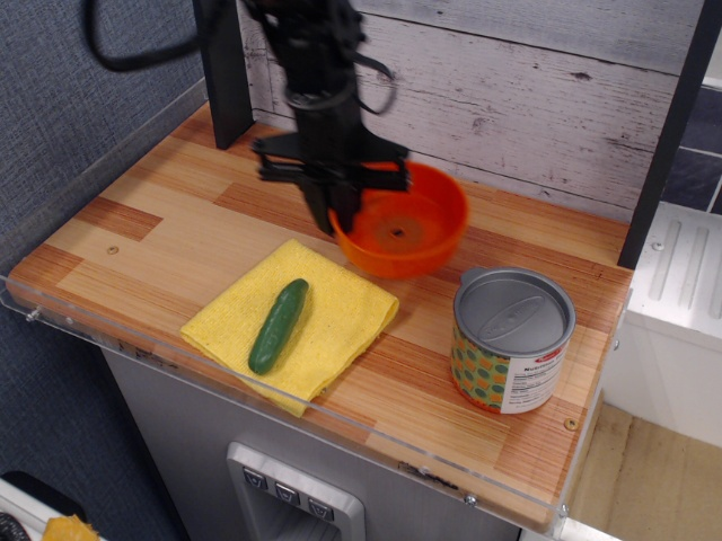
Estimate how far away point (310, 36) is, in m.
0.37
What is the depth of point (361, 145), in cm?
42.6
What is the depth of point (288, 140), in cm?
43.9
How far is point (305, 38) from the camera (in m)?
0.37
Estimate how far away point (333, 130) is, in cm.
40.3
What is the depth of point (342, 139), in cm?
40.9
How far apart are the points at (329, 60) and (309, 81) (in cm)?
1.8
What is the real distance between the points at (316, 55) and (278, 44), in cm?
2.2
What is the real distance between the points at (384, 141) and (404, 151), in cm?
1.7
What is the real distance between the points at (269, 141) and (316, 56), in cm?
8.7
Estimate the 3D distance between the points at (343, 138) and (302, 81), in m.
0.04
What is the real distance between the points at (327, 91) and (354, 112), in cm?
4.6
